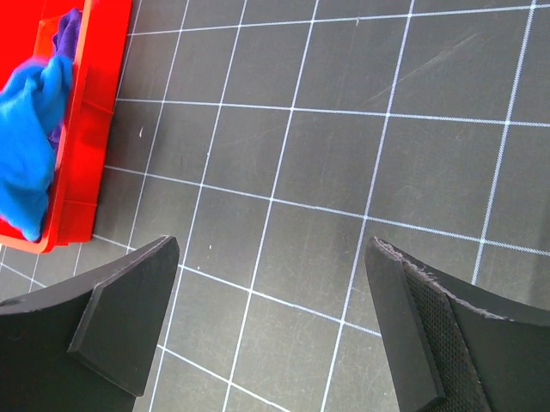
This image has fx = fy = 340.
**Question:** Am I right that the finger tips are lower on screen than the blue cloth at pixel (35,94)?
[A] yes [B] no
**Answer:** [A]

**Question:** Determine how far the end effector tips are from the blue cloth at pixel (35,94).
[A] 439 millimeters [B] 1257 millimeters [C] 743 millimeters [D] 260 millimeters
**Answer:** [A]

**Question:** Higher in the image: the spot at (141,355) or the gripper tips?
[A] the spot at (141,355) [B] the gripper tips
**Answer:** [B]

